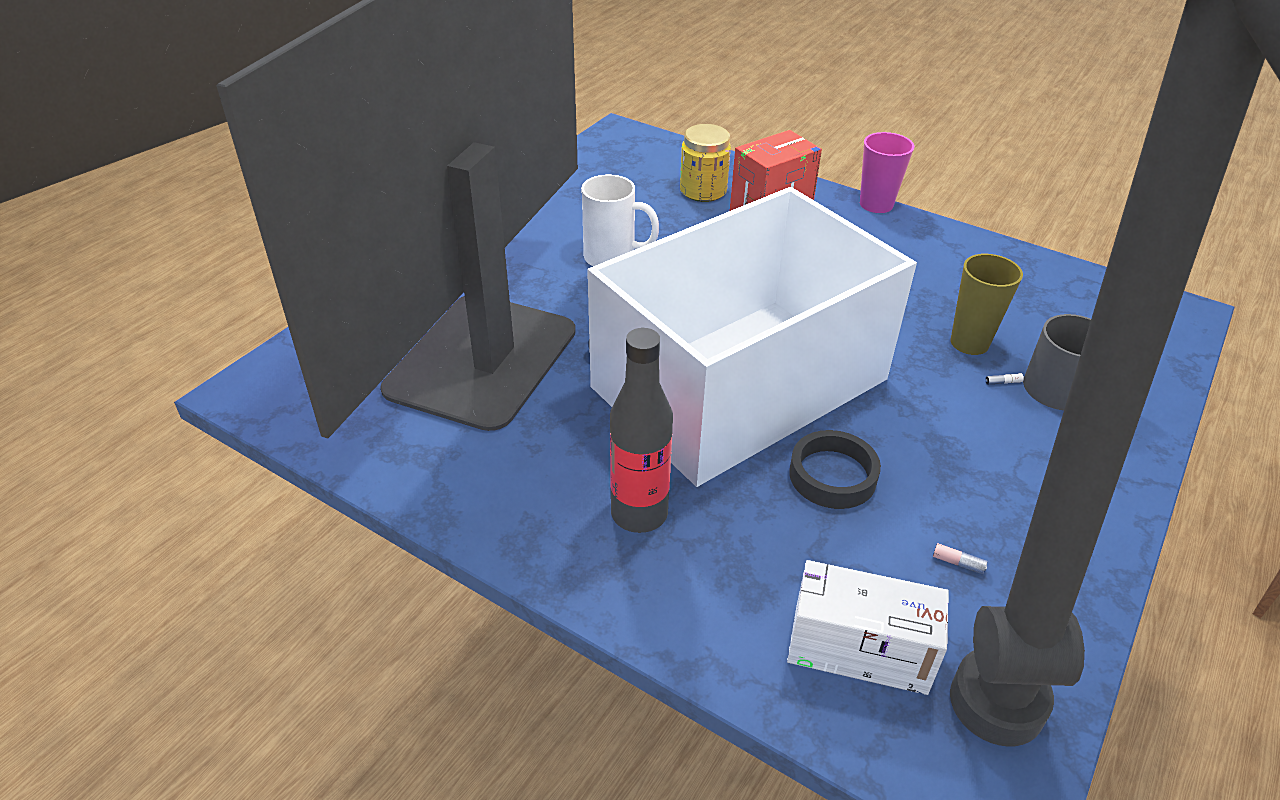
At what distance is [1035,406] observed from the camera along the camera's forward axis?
112.1 centimetres

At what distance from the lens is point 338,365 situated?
2.878ft

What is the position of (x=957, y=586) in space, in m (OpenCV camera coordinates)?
(0.310, 0.182, 0.927)

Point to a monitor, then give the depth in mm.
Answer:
(411, 197), 917 mm

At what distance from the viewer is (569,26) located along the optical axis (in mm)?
1139

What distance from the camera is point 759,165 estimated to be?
1.214m

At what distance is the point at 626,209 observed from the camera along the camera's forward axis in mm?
1263

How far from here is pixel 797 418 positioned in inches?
42.14

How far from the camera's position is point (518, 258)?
52.48 inches

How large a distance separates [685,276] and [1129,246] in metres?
0.592

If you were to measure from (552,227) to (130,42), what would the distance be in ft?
6.365

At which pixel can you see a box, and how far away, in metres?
(870, 627), 0.803 metres

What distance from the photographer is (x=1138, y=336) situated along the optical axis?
23.52 inches

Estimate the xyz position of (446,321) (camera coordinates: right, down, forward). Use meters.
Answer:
(-0.247, -0.100, 1.209)

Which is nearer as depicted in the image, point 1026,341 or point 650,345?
point 650,345

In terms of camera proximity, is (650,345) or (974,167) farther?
(974,167)

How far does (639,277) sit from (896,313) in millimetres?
294

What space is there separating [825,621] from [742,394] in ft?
0.850

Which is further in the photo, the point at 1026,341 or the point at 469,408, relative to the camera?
the point at 1026,341
